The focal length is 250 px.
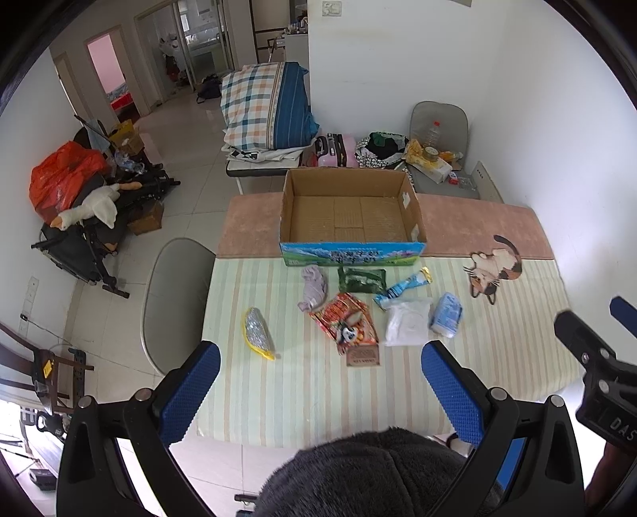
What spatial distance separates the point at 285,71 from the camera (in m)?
1.007

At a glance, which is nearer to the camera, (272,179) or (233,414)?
(233,414)

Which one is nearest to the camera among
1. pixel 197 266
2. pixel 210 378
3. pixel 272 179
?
pixel 210 378

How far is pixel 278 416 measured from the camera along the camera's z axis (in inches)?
17.46

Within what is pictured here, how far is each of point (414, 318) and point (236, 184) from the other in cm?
166.8

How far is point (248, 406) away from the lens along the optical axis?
0.451 m

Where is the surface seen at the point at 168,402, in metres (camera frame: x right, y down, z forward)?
(-0.054, 0.047, 0.065)

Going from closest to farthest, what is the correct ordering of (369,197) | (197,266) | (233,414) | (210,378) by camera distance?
(210,378) < (233,414) < (197,266) < (369,197)

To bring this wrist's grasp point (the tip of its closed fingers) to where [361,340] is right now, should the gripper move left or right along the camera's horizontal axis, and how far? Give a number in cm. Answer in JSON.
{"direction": "right", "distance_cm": 8.4}

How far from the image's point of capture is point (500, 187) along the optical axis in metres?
0.940

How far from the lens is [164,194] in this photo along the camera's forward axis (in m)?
1.684

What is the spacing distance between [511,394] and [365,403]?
0.405m

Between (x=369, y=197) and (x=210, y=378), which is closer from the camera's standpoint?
(x=210, y=378)

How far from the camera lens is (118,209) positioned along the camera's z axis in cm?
124.2

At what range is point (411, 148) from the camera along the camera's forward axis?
1165 millimetres

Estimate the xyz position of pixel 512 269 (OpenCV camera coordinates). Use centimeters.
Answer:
(59.4, 0.3, 59.3)

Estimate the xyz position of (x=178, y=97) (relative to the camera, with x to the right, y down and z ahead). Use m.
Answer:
(-2.352, -2.837, 2.804)

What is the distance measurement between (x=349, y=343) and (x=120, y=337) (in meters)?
1.581

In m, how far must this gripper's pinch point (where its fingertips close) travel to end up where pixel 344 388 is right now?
0.407

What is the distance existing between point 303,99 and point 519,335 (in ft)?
4.573

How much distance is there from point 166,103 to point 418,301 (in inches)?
180.06

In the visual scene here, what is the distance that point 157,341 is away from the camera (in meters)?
0.422

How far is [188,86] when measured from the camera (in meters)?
2.958

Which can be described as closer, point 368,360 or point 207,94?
point 368,360

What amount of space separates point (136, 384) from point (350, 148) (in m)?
1.847

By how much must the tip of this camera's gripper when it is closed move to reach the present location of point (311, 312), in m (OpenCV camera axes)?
(-0.020, 0.061, 0.396)

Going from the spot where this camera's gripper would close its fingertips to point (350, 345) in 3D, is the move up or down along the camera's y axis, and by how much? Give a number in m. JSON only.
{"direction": "down", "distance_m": 0.131}
